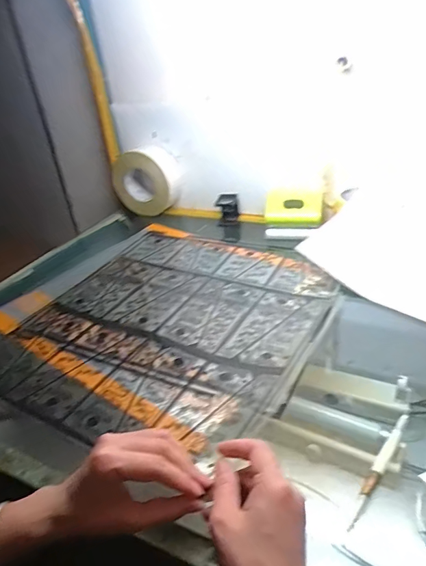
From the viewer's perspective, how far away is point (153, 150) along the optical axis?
96.4 centimetres

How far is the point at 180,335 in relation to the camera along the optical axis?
0.587 meters

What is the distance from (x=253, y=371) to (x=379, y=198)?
0.371m

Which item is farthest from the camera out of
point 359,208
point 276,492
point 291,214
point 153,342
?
point 291,214

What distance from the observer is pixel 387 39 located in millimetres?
779

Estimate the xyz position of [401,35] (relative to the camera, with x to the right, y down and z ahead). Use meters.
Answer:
(0.342, -0.452, 0.784)

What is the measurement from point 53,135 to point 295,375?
3.588 ft

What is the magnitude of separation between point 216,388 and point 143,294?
0.834 feet

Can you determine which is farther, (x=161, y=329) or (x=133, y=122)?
(x=133, y=122)

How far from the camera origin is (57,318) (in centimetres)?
65.9

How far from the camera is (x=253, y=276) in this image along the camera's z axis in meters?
0.697

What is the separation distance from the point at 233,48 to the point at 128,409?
62.3 cm

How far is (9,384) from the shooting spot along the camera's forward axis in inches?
21.48

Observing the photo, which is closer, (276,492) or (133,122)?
(276,492)

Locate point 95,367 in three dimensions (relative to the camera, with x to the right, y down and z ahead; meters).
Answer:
(-0.151, 0.108, 0.550)

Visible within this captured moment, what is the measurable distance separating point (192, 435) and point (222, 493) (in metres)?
0.110

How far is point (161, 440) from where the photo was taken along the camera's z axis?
36.3 centimetres

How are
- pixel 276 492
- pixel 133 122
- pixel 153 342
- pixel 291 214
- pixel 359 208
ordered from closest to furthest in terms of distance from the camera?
1. pixel 276 492
2. pixel 153 342
3. pixel 359 208
4. pixel 291 214
5. pixel 133 122

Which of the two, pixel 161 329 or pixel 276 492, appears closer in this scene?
pixel 276 492

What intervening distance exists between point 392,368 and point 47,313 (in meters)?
0.570

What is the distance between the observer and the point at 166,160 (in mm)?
956

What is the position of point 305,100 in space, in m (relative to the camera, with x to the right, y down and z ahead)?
(0.185, -0.366, 0.863)

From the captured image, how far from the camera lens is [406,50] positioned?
2.614 ft
